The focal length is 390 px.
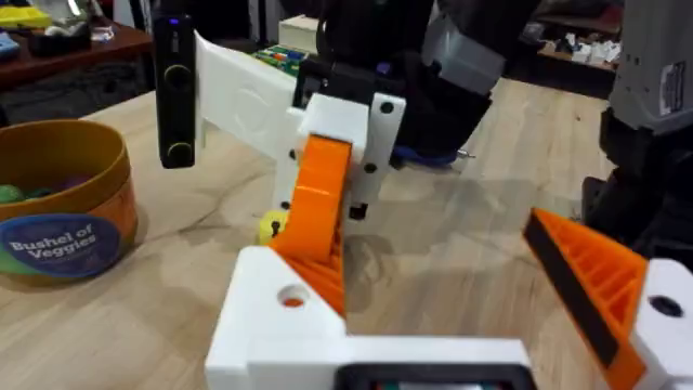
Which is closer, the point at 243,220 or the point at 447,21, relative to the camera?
the point at 447,21

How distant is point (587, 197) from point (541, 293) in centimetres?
19.3

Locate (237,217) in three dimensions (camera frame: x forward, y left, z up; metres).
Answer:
(0.440, 0.118, -0.020)

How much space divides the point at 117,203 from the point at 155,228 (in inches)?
3.15

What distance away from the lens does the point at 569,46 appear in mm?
1774

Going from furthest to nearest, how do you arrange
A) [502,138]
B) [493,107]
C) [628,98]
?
1. [493,107]
2. [502,138]
3. [628,98]

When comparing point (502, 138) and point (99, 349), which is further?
point (502, 138)

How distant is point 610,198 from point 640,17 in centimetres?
18.2

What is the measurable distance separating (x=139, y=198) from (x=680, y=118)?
1.733ft

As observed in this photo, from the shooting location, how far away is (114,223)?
0.346 metres

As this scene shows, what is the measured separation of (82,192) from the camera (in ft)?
0.997

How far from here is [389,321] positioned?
343 mm

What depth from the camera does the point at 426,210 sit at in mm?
475

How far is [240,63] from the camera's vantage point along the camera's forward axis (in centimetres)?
25.8

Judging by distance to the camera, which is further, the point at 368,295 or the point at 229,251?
the point at 229,251

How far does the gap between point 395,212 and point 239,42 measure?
4555 mm

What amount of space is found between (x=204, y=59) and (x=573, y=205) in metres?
0.471

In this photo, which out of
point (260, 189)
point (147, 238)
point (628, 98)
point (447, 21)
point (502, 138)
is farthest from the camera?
point (502, 138)

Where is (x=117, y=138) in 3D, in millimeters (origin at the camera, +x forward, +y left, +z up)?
(373, 214, 58)

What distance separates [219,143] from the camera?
570mm

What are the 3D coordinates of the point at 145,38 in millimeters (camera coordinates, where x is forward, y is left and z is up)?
(1503, 754, 612)

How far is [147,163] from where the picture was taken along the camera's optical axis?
0.514m

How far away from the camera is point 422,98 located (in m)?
0.309
